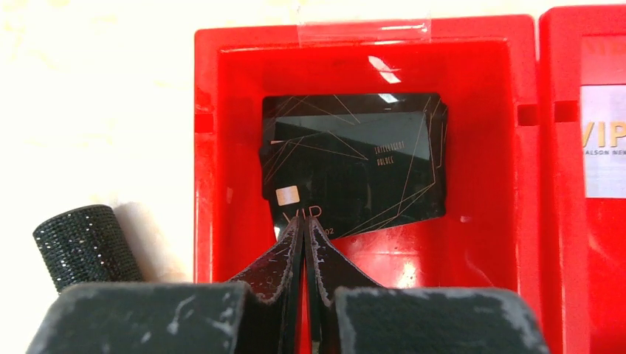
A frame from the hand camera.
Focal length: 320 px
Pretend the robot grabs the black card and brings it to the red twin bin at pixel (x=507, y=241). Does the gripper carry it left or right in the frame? Right.
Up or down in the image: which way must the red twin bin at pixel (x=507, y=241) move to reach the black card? Up.
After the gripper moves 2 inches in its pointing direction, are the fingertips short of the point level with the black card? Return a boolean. False
